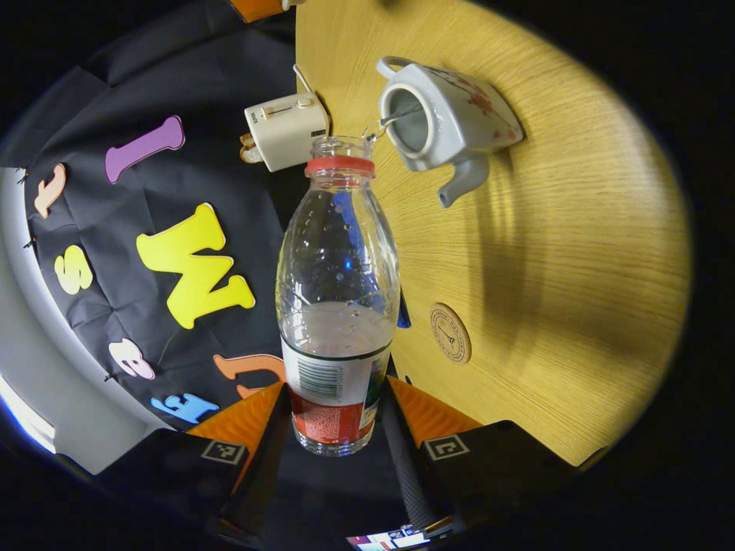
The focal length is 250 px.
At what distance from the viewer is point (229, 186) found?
0.550 metres

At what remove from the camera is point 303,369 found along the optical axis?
0.096 m

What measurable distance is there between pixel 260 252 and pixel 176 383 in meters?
0.721

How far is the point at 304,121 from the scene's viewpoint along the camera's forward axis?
0.340 meters

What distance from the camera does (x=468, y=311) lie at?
268 mm

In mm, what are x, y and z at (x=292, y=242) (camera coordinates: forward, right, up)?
(96, -31, 16)

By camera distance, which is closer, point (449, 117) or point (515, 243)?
point (449, 117)

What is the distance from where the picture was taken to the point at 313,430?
106 millimetres

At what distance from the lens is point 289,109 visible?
1.068 feet

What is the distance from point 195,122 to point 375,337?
2.719 ft

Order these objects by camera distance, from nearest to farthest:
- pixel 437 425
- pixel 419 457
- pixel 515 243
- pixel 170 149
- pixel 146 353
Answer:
pixel 419 457, pixel 437 425, pixel 515 243, pixel 170 149, pixel 146 353

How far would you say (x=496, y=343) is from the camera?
0.747ft

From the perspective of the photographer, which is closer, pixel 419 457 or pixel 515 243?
pixel 419 457

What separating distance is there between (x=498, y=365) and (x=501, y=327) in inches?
2.41

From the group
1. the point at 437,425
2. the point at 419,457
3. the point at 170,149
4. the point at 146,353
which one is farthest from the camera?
the point at 146,353

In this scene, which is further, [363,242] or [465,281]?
[465,281]

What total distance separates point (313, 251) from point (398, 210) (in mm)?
290

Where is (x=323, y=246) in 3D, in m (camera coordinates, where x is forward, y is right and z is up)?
(0.091, -0.016, 0.013)

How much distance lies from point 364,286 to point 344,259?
14 millimetres

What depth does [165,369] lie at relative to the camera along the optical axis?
0.629 meters

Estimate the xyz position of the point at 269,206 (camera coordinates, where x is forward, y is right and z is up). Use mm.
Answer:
(582, -253, 210)

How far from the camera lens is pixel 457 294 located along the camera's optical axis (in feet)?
0.929

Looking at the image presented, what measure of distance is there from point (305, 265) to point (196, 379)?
3.069 feet
